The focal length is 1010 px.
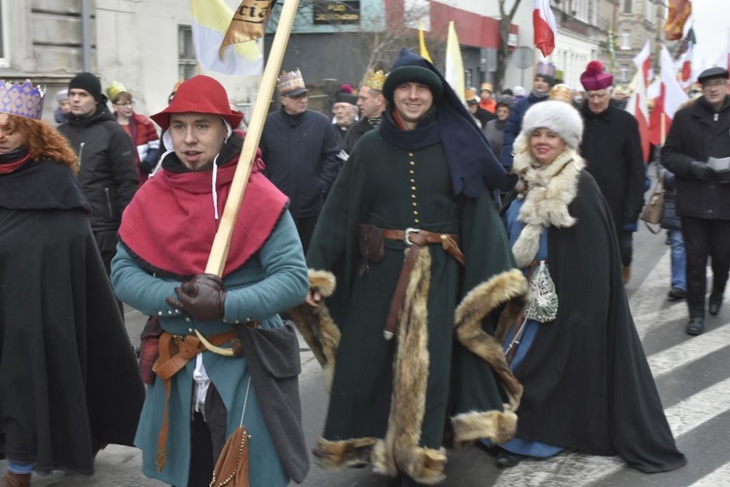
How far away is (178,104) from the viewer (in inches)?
134

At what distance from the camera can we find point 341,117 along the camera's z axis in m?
12.1

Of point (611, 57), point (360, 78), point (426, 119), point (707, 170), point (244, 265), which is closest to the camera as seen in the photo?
point (244, 265)

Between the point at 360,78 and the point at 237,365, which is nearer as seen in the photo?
the point at 237,365

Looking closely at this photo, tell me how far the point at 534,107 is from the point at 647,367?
1.49 metres

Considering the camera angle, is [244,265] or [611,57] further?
[611,57]

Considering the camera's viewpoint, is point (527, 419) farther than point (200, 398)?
Yes

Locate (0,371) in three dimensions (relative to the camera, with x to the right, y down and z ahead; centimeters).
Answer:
(-161, 57, 446)

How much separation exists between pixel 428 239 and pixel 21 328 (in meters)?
1.85

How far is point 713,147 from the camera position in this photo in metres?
8.11

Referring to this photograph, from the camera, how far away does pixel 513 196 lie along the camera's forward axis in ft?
18.0

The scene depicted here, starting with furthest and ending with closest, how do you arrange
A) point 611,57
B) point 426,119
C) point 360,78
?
point 611,57 → point 360,78 → point 426,119

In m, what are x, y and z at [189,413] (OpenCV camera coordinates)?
(-0.61, 0.59, 3.53)

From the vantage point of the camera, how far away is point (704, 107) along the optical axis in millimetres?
8203

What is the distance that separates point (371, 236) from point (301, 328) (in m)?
0.56

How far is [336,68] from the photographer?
29984mm

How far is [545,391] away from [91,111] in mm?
3629

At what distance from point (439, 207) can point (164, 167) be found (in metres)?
1.50

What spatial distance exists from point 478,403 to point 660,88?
31.2 feet

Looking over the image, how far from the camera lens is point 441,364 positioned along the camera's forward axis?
179 inches

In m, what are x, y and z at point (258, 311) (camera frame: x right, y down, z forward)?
(-0.35, 0.22, 3.31)

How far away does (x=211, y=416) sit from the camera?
3.49m

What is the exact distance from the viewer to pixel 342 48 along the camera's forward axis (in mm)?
29312
